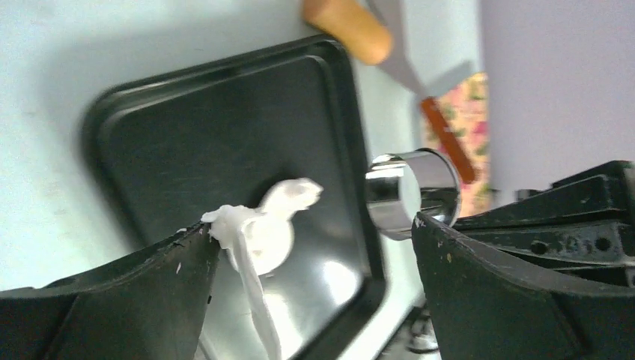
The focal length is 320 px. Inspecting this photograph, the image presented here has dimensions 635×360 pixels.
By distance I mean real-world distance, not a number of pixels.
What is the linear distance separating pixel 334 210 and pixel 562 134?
517 mm

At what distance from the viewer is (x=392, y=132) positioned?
422 mm

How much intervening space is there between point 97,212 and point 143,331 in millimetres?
159

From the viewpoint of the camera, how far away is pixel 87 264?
0.679ft

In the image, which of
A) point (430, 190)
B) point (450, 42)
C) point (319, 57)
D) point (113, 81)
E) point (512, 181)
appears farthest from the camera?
point (512, 181)

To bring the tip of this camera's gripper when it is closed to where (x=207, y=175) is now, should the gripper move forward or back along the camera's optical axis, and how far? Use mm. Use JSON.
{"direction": "forward", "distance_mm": 106}

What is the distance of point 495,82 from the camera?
635mm

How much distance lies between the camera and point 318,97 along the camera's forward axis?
323mm

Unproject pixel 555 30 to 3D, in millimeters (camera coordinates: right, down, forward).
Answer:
(392, -250, 531)

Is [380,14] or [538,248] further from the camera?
[380,14]

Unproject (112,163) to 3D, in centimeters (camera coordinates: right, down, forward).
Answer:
(-13.5, -1.1, 20.8)

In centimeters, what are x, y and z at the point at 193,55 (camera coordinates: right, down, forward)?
(-9.2, -9.0, 23.3)

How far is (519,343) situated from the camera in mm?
70

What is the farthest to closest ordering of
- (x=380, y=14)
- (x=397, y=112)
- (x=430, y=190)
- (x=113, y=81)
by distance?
(x=397, y=112) → (x=380, y=14) → (x=430, y=190) → (x=113, y=81)

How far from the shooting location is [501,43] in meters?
0.590

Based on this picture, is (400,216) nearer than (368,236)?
Yes

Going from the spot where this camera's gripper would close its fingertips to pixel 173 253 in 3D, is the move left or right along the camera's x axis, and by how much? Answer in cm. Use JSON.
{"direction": "left", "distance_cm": 4.4}

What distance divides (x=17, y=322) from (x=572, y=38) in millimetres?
707

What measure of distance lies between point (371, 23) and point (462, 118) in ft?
1.040

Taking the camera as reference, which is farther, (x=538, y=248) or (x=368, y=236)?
(x=368, y=236)

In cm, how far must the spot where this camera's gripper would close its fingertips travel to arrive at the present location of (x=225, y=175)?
14.2

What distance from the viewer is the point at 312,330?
0.373m

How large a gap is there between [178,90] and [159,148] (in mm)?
44

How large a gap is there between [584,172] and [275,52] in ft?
0.762

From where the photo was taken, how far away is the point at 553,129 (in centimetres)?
61.0

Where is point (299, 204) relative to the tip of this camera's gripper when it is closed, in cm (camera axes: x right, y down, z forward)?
(-1.8, 0.4, 16.0)

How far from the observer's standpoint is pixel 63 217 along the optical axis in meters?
0.195
